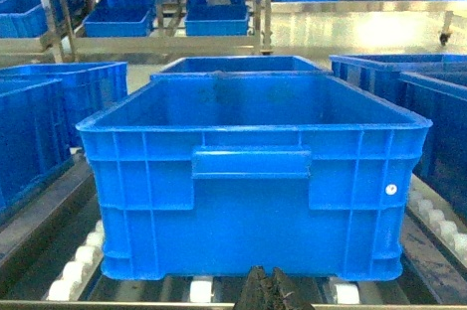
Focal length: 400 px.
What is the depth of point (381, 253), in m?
0.39
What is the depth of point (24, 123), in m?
0.64
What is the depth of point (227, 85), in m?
0.74
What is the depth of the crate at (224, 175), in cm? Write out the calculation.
Actual size ≈ 29.0 cm
Edge pixels: (94, 175), (409, 177)
Apparent size = √((409 − 94)² + (177 − 175)²) = 315 px
Depth = focal length × actual size / apparent size = 400 × 29.0 / 315 = 36.8 cm
